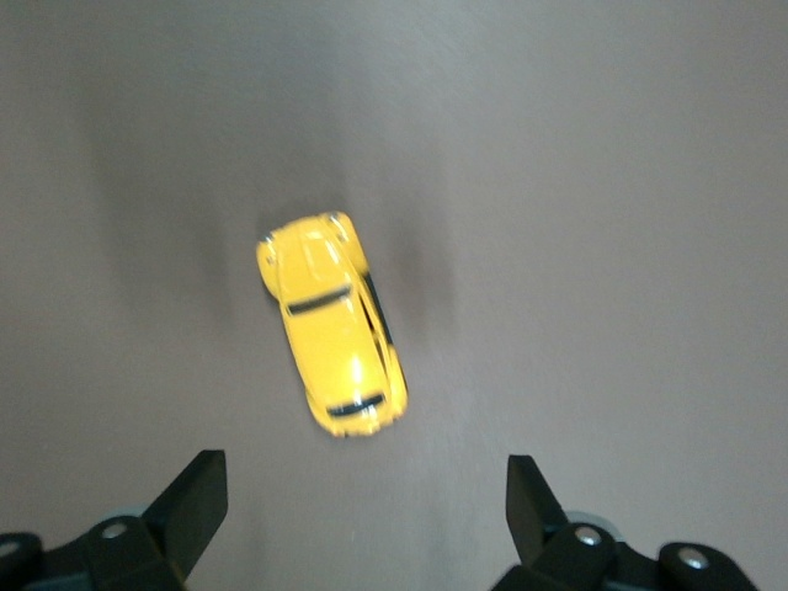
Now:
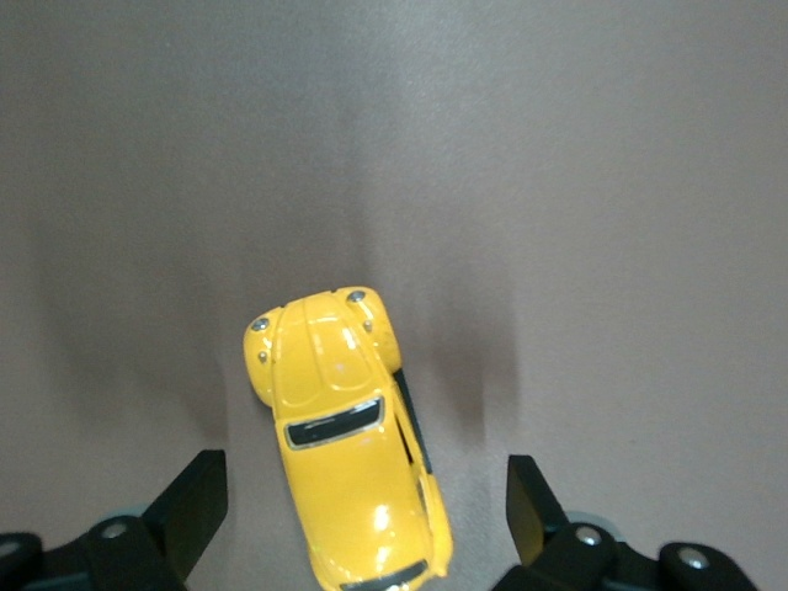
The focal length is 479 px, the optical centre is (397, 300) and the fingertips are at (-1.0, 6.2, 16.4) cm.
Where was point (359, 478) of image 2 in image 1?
[336, 335]
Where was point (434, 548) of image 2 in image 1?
[390, 389]
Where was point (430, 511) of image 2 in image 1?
[387, 362]
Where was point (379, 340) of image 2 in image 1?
[350, 249]
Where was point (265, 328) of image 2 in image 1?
[270, 241]
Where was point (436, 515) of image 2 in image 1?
[392, 367]
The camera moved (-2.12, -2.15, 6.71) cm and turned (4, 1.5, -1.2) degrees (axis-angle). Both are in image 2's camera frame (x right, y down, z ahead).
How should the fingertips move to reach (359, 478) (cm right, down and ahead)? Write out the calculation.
Match in image 1: (336, 335)
Lens distortion: small
With the camera's turn undone = (336, 335) rotated by (-4, -1.5, 1.2) degrees = (322, 368)
Shift in y = 368 - 478 = -110 px
Pixels from centre = 368 - 300 = 68 px
Depth = (focal length * move down - pixels from centre * move ahead) / shift = (479 * (-2.15) - 68 * 6.71) / (-110) = (-1029.85 - 456.28) / (-110) = -1486.13 / (-110) = 13.5 cm
Right of the camera = (x - centre x) * depth / focal length = (359 - 397) * 13.5 / 479 = -1.1 cm
Down from the camera = (y - centre y) * depth / focal length = (478 - 300) * 13.5 / 479 = 5.0 cm
Offset = (right, down, depth) - fingertips = (-1.1, 5.0, 13.5) - (-1.0, 6.2, 16.4) = (-0.1, -1.2, -2.9) cm
Between the fingers? maybe
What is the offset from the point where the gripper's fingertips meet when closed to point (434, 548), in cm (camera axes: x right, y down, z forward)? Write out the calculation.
Match in image 1: (390, 389)
Lens distortion: small
With the camera's turn undone = (390, 389) rotated by (-4, -1.5, 1.2) degrees = (375, 424)
Shift in y = 424 - 548 = -124 px
Pixels from centre = 424 - 300 = 124 px
Depth = (focal length * move down - pixels from centre * move ahead) / shift = (479 * (-2.15) - 124 * 6.71) / (-124) = (-1029.85 - 832.04) / (-124) = -1861.89 / (-124) = 15.0 cm
Right of the camera = (x - centre x) * depth / focal length = (434 - 397) * 15.0 / 479 = 1.2 cm
Down from the camera = (y - centre y) * depth / focal length = (548 - 300) * 15.0 / 479 = 7.8 cm
Offset = (right, down, depth) - fingertips = (1.2, 7.8, 15.0) - (-1.0, 6.2, 16.4) = (2.2, 1.6, -1.4) cm
Between the fingers? maybe
